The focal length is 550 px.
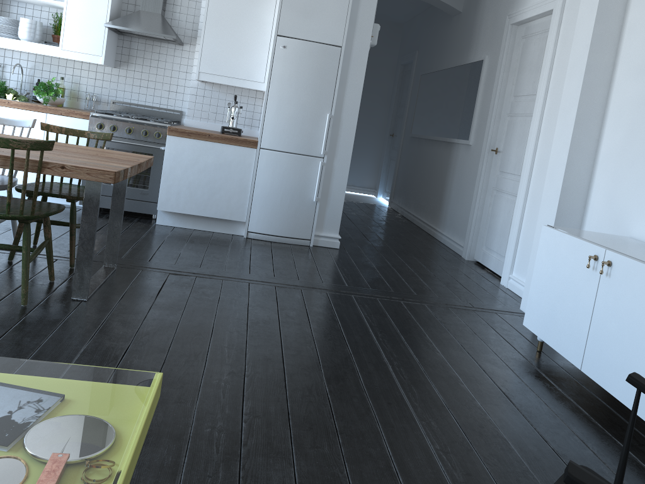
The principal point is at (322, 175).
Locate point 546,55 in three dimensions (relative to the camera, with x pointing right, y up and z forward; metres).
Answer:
(1.85, 0.99, 4.58)

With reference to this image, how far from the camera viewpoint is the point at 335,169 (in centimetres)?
507

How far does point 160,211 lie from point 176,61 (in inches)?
62.4

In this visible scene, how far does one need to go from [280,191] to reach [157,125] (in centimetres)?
124

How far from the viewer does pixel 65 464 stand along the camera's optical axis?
26.5 feet

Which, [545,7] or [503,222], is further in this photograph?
[503,222]

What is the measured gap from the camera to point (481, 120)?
5779mm

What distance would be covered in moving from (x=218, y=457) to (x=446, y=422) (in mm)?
954

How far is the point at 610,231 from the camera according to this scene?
138 inches

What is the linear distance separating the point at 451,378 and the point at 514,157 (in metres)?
2.86

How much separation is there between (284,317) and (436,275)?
1.99 metres

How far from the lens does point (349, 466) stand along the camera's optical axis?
1841 mm

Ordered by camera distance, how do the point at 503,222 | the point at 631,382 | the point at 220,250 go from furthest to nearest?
the point at 503,222 → the point at 220,250 → the point at 631,382

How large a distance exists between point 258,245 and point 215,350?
7.25ft

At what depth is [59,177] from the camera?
5055 millimetres

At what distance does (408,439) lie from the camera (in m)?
2.06

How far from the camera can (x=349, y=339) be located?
9.71 ft

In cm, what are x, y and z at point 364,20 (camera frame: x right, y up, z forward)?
(37, 139, 496)

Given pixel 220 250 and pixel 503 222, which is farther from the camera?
pixel 503 222

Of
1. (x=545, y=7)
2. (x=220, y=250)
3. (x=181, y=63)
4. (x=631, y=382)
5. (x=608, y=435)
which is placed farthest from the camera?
(x=181, y=63)

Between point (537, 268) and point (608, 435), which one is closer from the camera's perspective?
point (608, 435)

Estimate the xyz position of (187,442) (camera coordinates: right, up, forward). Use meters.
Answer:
(-0.45, -0.88, 1.83)

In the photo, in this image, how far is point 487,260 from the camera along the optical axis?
529 centimetres
